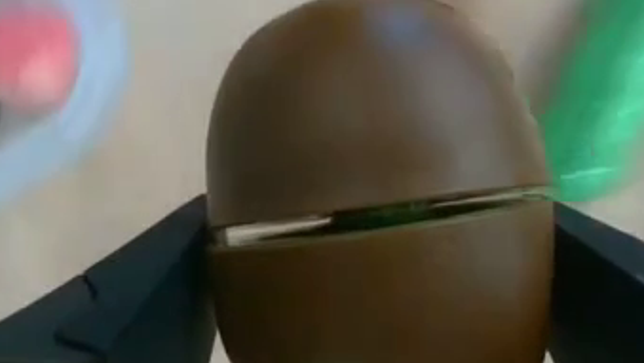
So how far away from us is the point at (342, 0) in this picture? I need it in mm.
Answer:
About 89 mm.
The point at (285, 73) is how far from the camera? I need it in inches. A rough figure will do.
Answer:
About 3 in.
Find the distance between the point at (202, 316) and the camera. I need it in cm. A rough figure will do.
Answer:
About 9 cm.
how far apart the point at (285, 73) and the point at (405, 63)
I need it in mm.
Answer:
About 16 mm.
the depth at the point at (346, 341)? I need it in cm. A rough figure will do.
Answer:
About 8 cm.
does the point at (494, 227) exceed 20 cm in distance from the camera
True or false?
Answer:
False.
